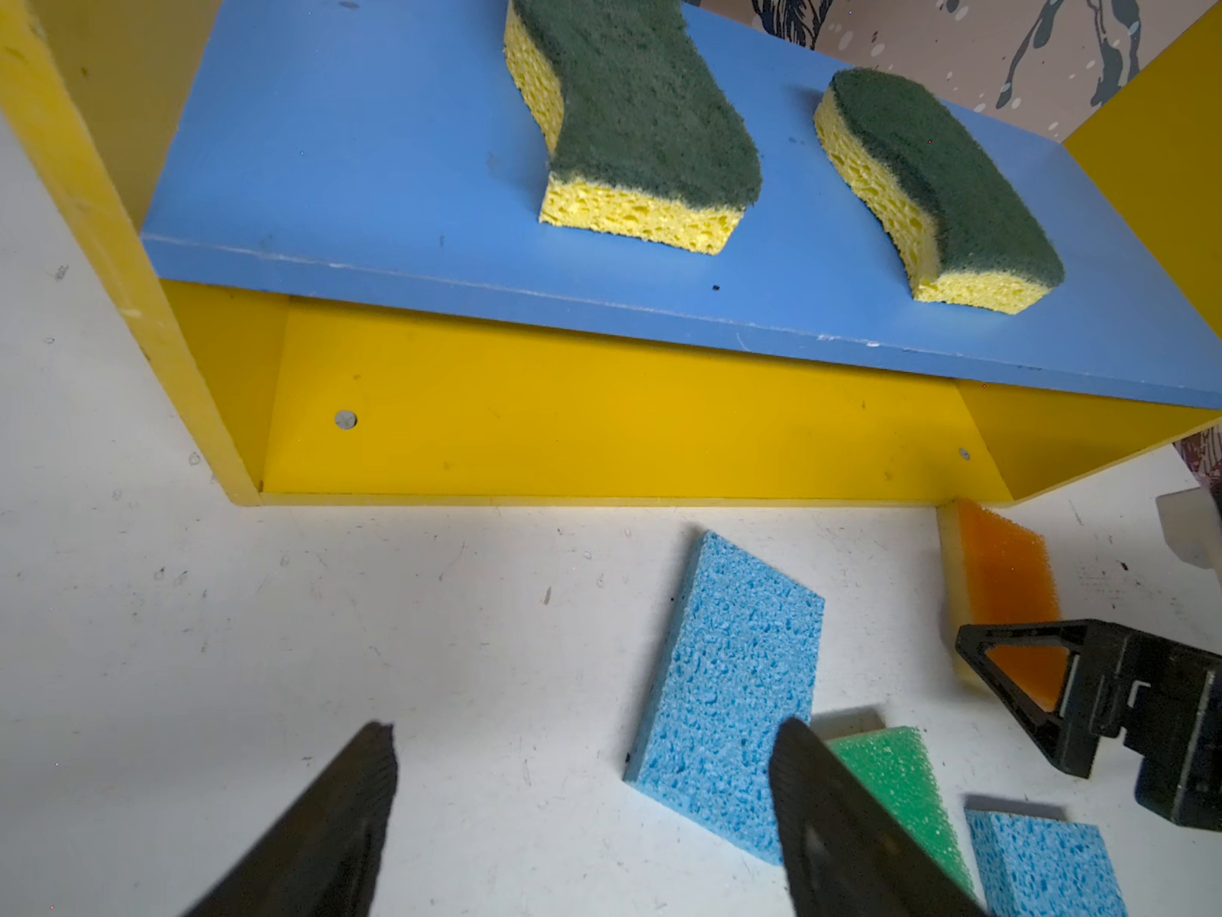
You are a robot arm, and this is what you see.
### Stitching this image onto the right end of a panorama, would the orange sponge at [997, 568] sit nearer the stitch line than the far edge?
no

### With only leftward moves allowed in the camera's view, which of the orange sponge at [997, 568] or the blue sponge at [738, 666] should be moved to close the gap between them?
the orange sponge

